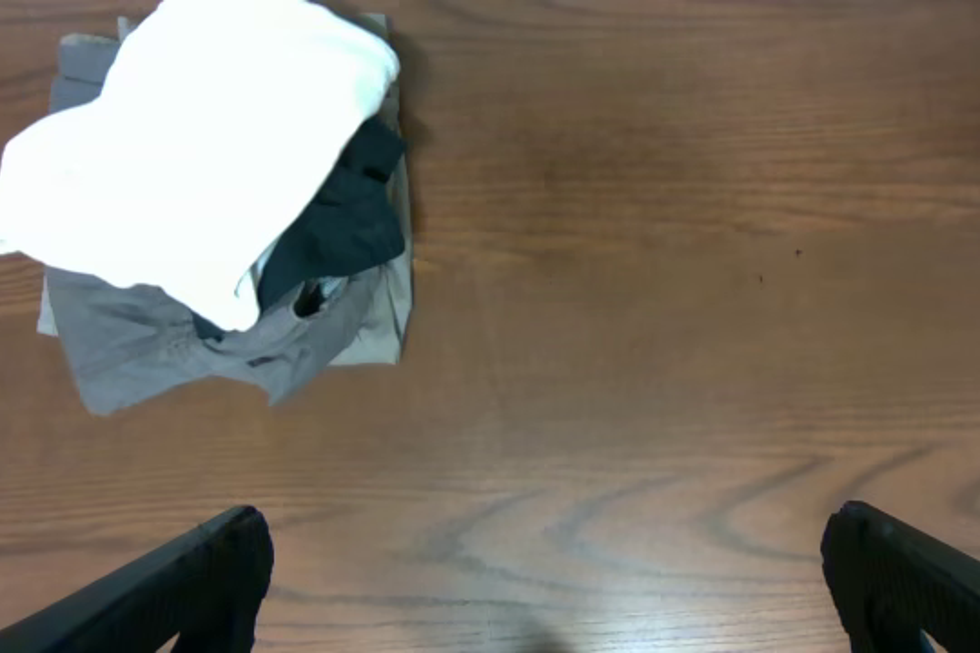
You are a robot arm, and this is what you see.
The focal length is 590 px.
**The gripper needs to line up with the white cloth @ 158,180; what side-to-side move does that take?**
Left by 239 mm.

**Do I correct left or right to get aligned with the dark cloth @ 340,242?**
Left.

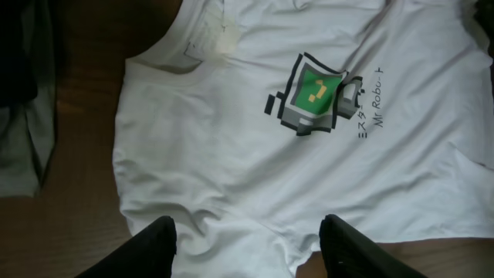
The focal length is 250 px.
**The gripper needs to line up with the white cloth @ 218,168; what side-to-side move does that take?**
Left by 34 mm.

